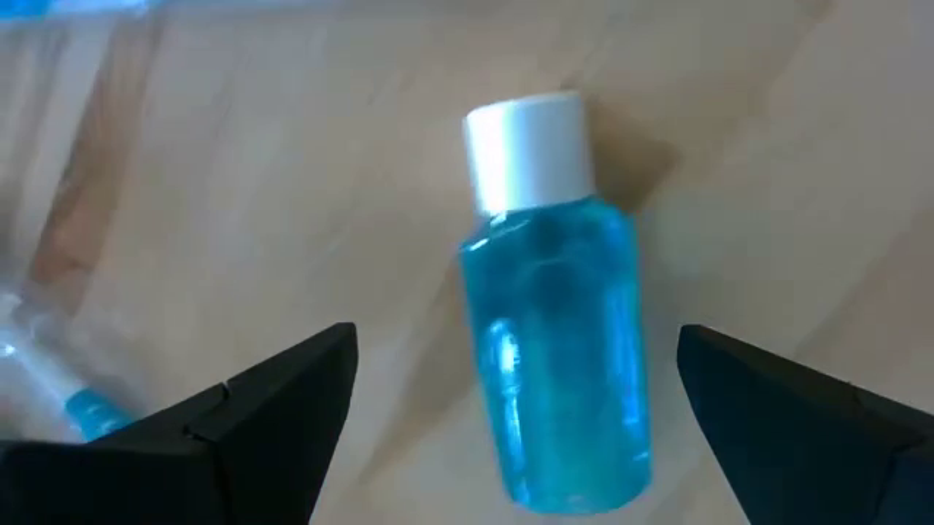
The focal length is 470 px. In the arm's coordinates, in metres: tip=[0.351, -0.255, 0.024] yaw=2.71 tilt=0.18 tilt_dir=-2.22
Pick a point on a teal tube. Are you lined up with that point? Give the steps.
Teal tube: pixel (552, 315)
Spot straight below the gripper: (513, 349)
Gap right in the picture ~ 0.006 m
Gap up in the picture ~ 0.011 m
Picture right, in the arm's axes = (cos(yaw), sin(yaw)) = (cos(2.71), sin(2.71)) = (-0.908, 0.418)
Picture up, in the arm's axes = (-sin(yaw), cos(yaw)) = (-0.418, -0.908)
Move = gap right * picture right + gap up * picture up = 0.006 * (-0.908, 0.418) + 0.011 * (-0.418, -0.908) = (-0.010, -0.007) m
Goal = tip + move = (0.351, -0.255) + (-0.010, -0.007) = (0.341, -0.262) m
Length of the move = sqrt((-0.010)**2 + (-0.007)**2) = 0.012 m
Lined up (within 0.02 m)? 0.012 < 0.02, so yes
